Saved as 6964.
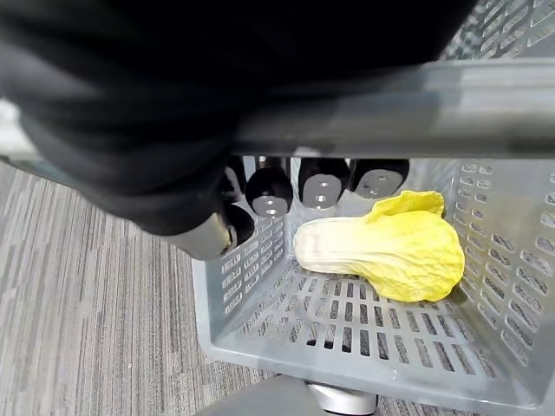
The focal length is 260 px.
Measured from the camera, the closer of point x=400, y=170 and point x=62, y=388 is point x=400, y=170.
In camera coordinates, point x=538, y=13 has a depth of 16.9 cm.
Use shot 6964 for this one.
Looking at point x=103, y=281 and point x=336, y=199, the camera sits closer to point x=336, y=199.
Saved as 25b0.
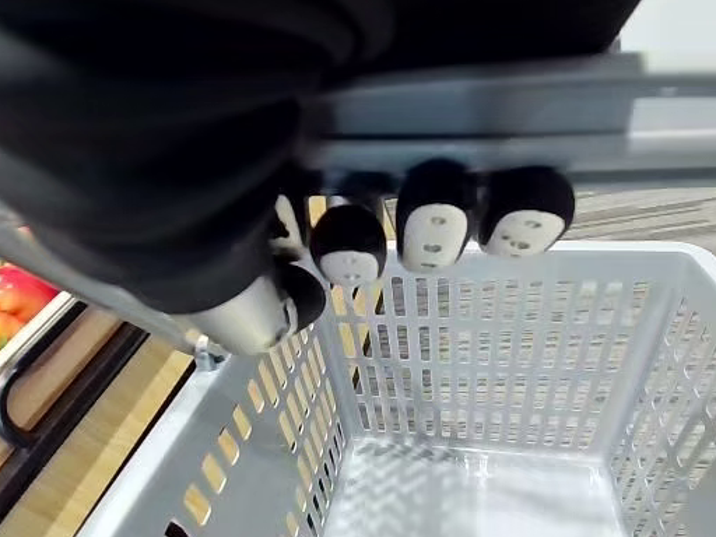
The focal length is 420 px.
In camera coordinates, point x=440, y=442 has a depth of 36.7 cm.
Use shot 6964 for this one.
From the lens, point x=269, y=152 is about 7.4 cm away.
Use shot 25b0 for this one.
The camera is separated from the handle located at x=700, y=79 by 6.8 cm.
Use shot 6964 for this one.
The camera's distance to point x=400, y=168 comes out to 7.8 cm.
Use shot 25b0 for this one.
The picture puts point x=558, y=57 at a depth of 6.9 cm.
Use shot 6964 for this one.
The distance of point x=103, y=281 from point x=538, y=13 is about 114.4 cm.
